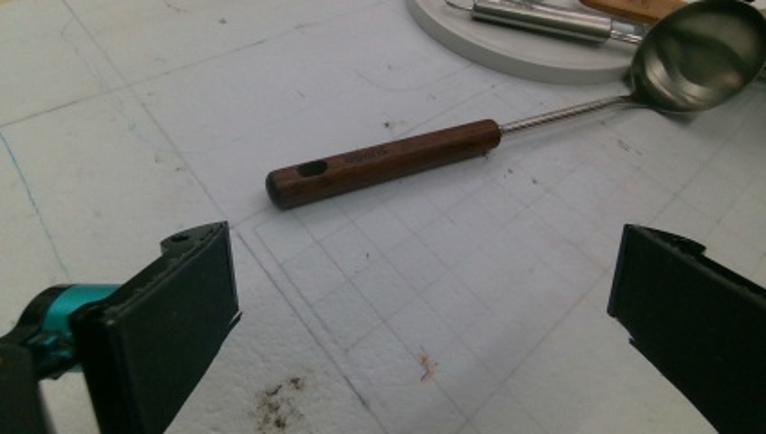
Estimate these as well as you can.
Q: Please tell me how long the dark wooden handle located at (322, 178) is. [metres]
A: 0.127 m.
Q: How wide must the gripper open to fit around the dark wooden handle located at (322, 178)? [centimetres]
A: 1.7 cm.
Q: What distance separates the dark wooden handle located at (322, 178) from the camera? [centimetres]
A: 18.4 cm.
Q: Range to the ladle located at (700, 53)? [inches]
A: 9.6 in.
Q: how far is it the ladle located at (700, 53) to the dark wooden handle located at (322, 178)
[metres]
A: 0.251 m.
